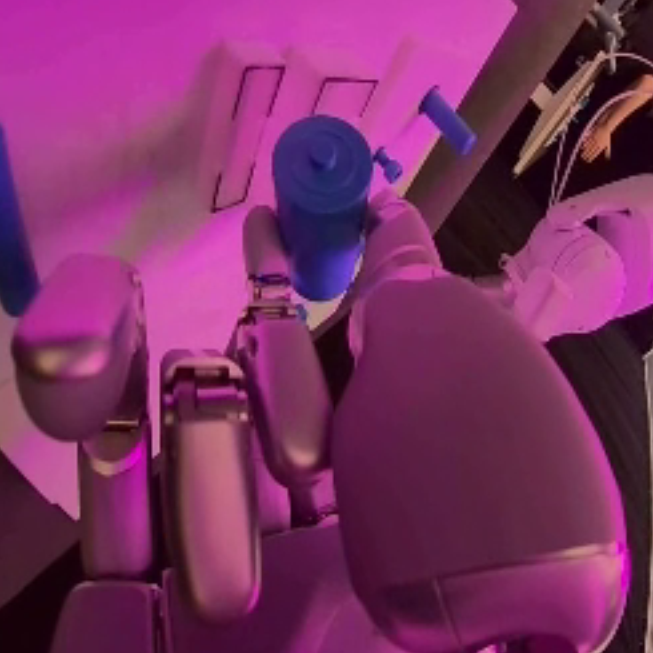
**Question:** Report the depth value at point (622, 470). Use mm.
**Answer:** 1493 millimetres

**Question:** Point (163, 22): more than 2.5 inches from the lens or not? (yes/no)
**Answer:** Yes

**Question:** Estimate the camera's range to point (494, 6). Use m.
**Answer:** 0.211 metres

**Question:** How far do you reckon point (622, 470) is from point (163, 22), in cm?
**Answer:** 228.0 centimetres

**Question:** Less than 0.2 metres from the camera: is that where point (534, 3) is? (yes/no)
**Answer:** No

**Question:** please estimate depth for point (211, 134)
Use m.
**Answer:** 0.123 metres

